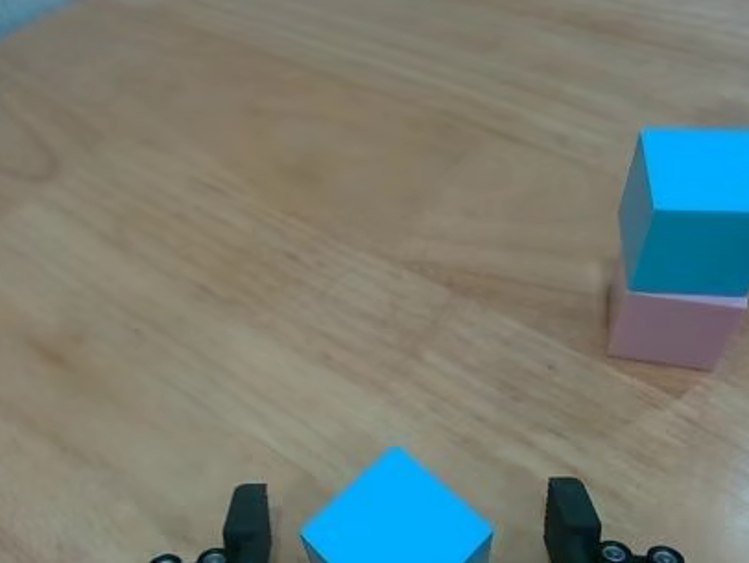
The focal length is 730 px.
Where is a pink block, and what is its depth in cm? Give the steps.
Position in the image: (659, 327)
Opposite edges: (609, 308), (729, 339)
Apparent size = √((729 - 609)² + (339 - 308)²) = 124 px
Actual size ≈ 3.2 cm
Distance = focal length × actual size / apparent size = 730 × 3.2 / 124 = 18.8 cm
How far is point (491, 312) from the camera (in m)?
0.228
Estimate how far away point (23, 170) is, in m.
0.292
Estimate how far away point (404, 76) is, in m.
0.310
